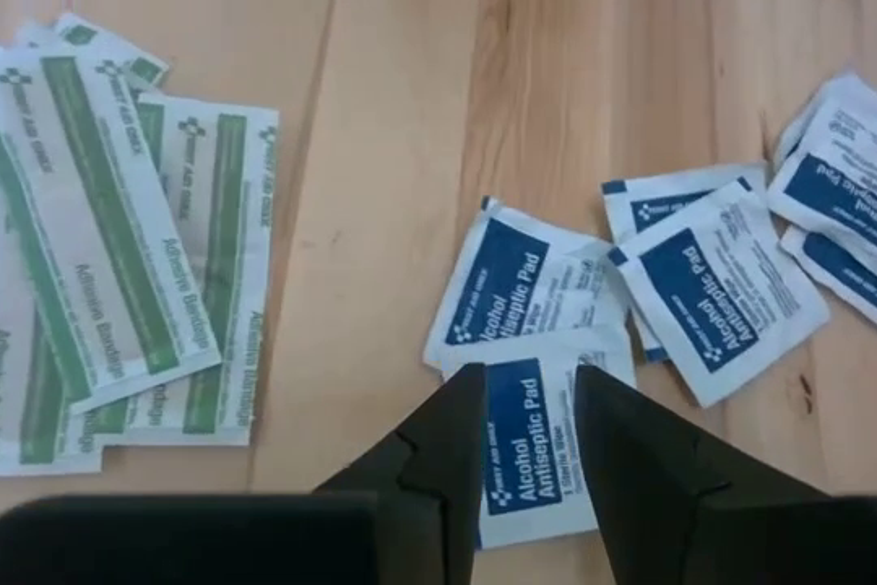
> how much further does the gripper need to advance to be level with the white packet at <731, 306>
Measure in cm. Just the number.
4.2
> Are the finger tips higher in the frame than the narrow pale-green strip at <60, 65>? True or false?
false
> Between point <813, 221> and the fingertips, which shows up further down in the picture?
the fingertips
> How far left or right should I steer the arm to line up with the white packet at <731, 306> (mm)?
right by 60
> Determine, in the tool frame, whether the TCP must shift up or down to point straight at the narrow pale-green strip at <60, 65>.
up
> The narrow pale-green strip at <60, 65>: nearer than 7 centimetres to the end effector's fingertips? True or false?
false
